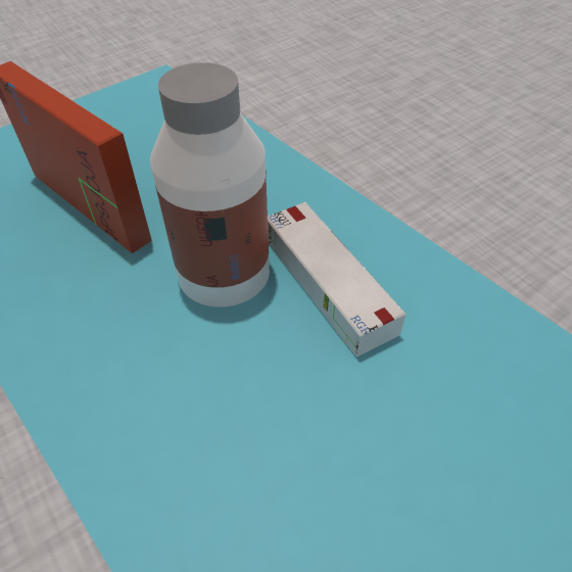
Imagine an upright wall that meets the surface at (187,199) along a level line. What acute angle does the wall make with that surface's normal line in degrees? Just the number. 90
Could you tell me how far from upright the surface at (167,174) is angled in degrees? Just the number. 28
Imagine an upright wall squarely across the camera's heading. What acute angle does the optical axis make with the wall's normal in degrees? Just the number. 49
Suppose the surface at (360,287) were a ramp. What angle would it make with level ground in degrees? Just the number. 0
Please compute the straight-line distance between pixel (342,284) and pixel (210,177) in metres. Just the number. 0.082
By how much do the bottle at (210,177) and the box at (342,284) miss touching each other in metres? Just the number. 0.006
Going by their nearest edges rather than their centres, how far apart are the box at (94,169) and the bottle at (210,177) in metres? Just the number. 0.023
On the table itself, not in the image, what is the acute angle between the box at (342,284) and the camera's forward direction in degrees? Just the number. 29
